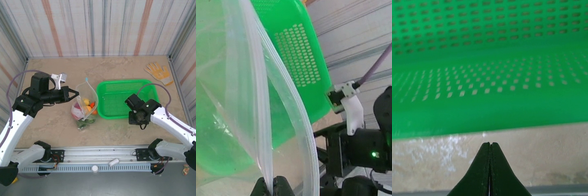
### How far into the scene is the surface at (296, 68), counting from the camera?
0.595 meters

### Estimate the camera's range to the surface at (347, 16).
0.791 meters

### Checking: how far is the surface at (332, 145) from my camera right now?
0.371 meters

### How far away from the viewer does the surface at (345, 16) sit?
0.794 meters

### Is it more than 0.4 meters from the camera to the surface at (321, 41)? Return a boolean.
True

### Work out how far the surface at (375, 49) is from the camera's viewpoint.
0.769 meters

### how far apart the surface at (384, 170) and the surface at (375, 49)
0.482 meters

